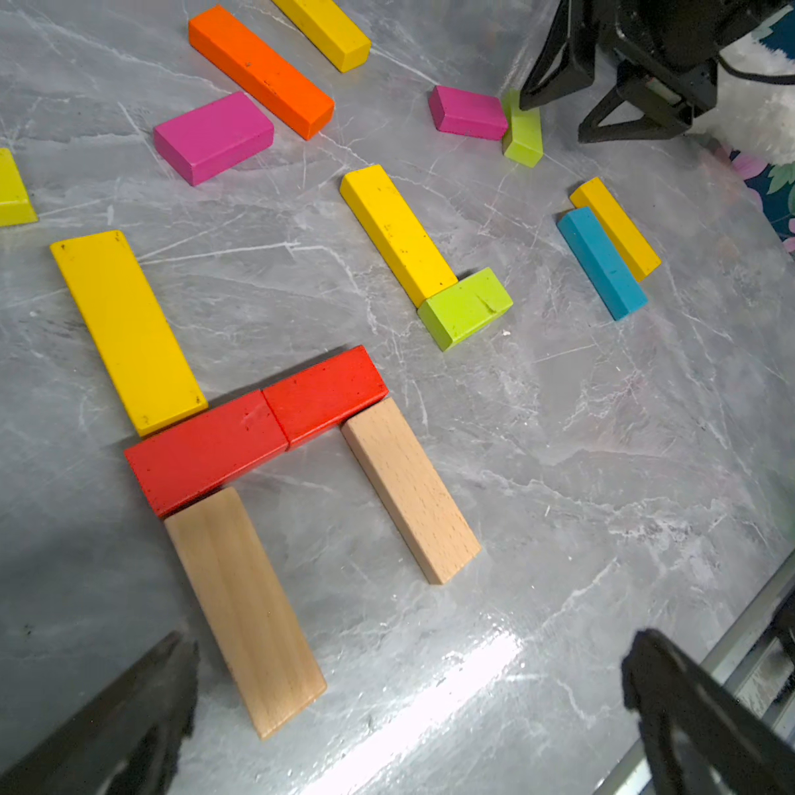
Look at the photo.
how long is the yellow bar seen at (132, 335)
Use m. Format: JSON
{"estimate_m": 0.091}
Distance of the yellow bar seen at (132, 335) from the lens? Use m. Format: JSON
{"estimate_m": 0.198}
